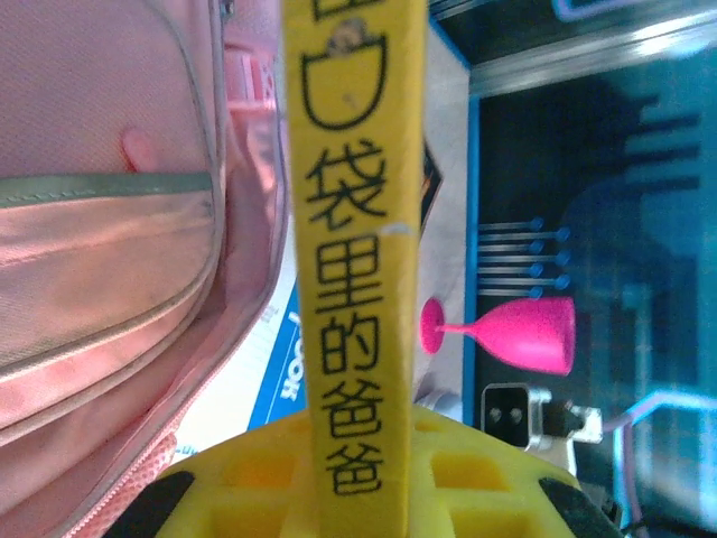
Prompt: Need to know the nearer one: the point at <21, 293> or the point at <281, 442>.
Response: The point at <281, 442>.

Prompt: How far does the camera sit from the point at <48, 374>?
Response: About 156 millimeters.

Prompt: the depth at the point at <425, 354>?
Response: About 557 millimeters.

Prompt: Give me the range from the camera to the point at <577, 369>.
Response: About 648 millimeters.

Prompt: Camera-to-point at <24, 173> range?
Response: About 141 millimeters.

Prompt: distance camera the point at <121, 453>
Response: About 175 millimeters.

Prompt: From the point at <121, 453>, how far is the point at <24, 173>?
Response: About 112 millimeters.

